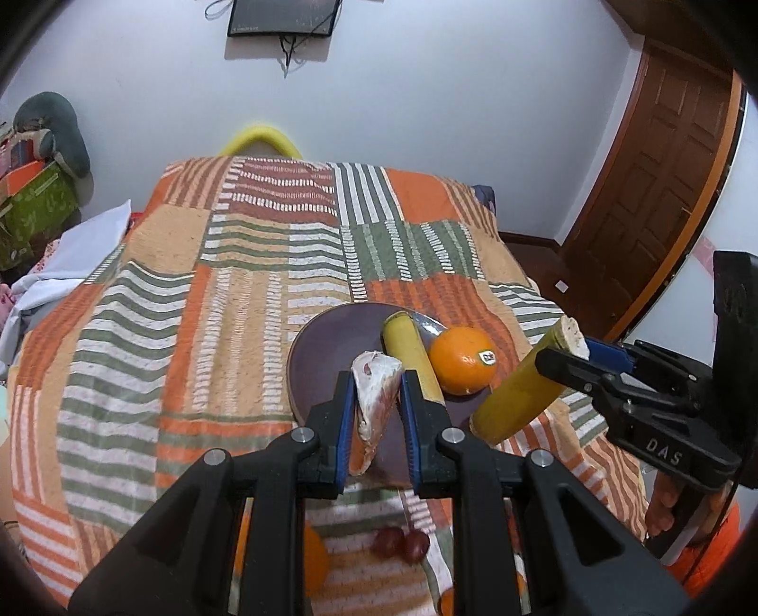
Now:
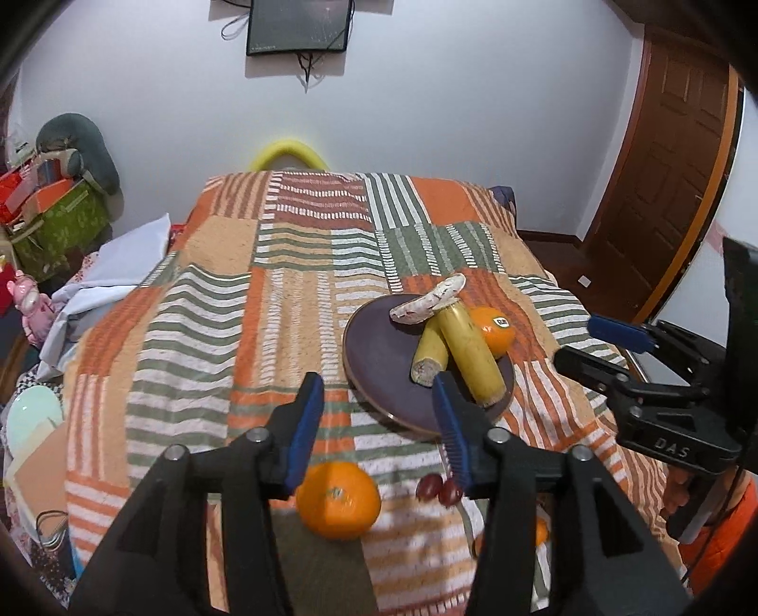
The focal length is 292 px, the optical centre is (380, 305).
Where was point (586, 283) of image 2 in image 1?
[563, 289]
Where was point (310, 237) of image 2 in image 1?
[265, 231]
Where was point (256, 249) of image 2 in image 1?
[205, 244]
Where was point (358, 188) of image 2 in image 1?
[326, 178]
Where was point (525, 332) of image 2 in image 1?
[506, 351]
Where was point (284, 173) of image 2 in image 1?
[247, 159]
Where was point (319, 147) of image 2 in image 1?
[294, 135]
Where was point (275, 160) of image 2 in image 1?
[247, 147]
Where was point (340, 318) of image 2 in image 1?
[290, 330]
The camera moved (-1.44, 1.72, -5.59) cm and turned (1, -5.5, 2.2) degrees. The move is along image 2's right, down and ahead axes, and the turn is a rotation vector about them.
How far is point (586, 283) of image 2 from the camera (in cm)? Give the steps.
Same point in image 1: (563, 289)
Lens distortion: too large to triangulate
Depth: about 156.0 cm
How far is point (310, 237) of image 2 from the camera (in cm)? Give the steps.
Same point in image 1: (265, 231)
Lens distortion: too large to triangulate
Depth: about 44.4 cm
